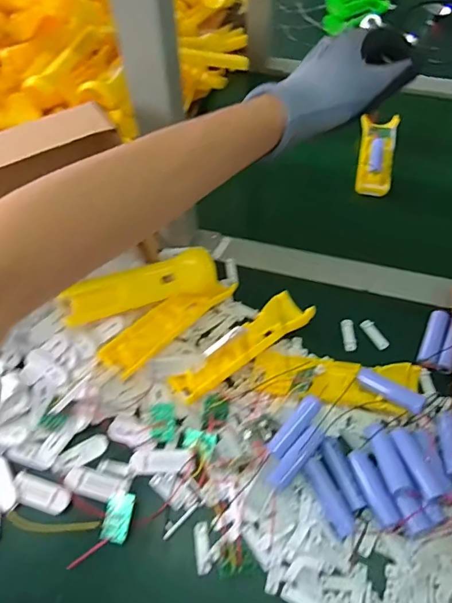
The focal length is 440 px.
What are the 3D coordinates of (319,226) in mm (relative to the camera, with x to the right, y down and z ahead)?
(227, -181, 1070)

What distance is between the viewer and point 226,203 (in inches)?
41.97

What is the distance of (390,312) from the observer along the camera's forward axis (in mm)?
510

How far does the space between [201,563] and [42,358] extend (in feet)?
0.804

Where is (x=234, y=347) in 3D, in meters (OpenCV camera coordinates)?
(0.009, 0.047, 0.447)

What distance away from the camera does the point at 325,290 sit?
55.8 centimetres

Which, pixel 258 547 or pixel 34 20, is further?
pixel 34 20

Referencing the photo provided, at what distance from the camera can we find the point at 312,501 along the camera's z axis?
39.2 centimetres

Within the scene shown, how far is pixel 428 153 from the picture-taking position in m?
0.932

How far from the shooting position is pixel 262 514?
1.245 feet

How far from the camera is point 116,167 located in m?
0.277

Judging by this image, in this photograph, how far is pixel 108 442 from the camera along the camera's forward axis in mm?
430

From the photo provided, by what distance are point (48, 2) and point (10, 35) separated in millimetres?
75

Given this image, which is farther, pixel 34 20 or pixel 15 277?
pixel 34 20

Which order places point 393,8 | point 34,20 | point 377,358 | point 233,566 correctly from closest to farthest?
point 233,566 → point 377,358 → point 34,20 → point 393,8

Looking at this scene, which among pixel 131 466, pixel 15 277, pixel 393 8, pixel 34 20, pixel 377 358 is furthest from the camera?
pixel 393 8

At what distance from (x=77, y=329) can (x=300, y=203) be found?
0.747 m

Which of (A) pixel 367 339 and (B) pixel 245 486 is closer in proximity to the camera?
(B) pixel 245 486

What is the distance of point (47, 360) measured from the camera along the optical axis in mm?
451

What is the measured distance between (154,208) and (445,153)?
0.830 metres

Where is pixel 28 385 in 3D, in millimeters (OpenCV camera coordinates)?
(-199, 84, 444)

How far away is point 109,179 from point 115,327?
0.704 feet

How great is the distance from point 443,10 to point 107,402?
0.914 metres
